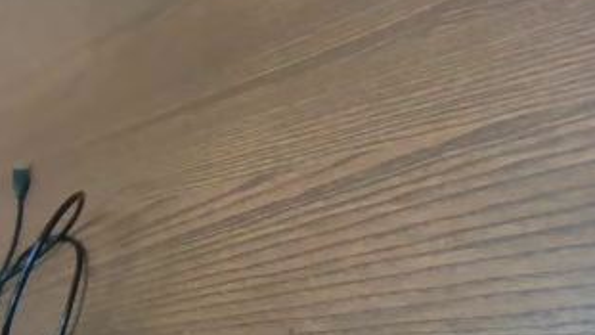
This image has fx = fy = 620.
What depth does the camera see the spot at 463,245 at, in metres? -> About 0.289 metres from the camera.
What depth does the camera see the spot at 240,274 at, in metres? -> About 0.374 metres from the camera.
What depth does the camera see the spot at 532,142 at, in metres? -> About 0.298 metres from the camera.
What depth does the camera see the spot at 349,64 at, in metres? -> About 0.420 metres from the camera.
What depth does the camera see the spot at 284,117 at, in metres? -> About 0.432 metres from the camera.
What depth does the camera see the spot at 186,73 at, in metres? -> About 0.557 metres from the camera.
